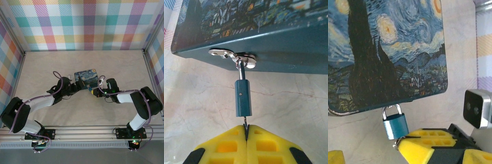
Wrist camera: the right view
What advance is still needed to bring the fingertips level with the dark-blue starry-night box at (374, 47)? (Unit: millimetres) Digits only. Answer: 57
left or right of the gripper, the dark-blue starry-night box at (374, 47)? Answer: left
